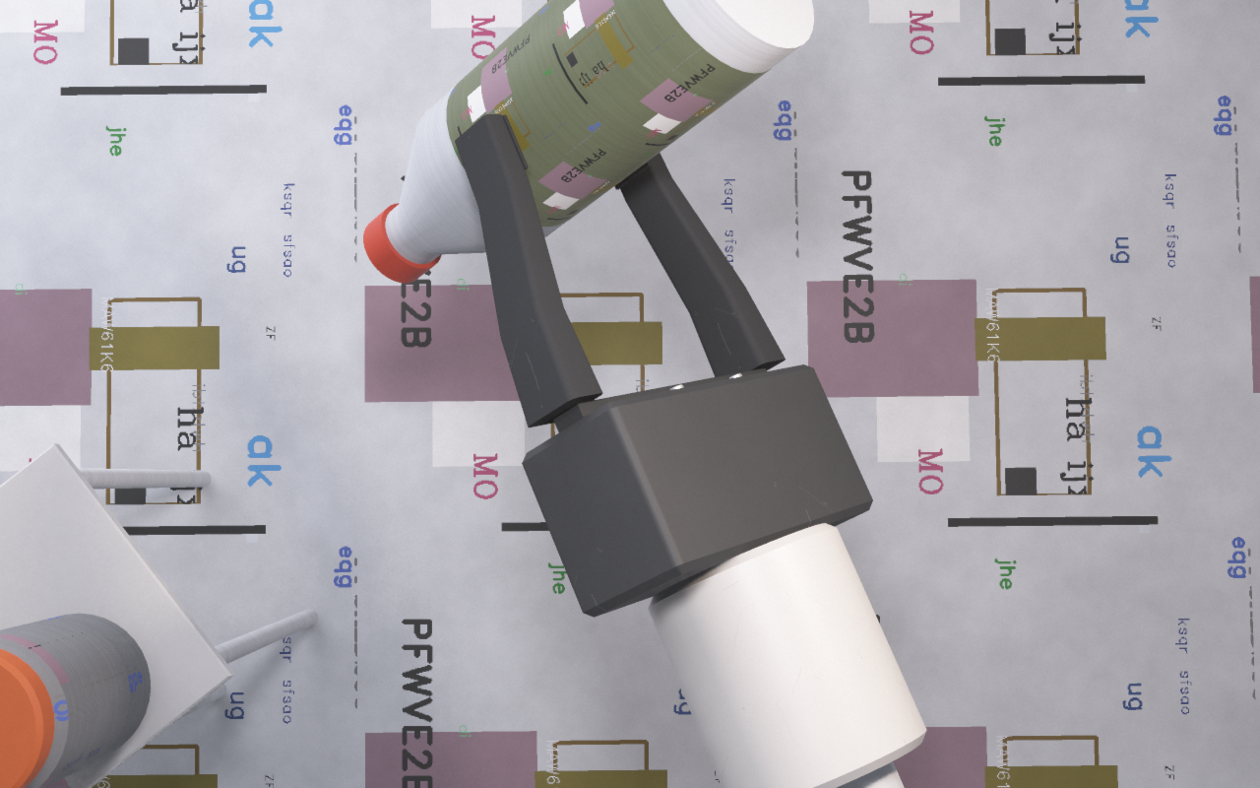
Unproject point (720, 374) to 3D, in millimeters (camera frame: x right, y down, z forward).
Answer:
(34, -7, 589)

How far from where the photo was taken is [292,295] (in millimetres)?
946

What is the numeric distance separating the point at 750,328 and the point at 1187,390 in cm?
46.7

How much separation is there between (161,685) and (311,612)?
0.759 feet

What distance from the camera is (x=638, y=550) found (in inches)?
19.22

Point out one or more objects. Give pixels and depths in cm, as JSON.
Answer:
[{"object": "bottle", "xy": [580, 109], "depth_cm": 52.2}]

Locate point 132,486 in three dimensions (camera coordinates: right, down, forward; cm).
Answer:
(-25.8, 4.8, 79.8)

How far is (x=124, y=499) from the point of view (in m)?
0.94

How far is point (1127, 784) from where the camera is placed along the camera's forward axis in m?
0.93

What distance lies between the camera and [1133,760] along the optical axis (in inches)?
36.58

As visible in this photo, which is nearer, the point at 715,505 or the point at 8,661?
the point at 715,505

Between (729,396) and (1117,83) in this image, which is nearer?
(729,396)

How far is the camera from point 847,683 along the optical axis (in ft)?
1.63

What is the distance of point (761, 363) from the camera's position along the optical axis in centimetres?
57.7

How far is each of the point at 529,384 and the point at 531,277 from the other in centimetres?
3.6

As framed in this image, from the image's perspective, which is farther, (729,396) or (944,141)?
(944,141)

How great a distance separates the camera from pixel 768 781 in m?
0.50

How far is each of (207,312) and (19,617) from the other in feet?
0.95
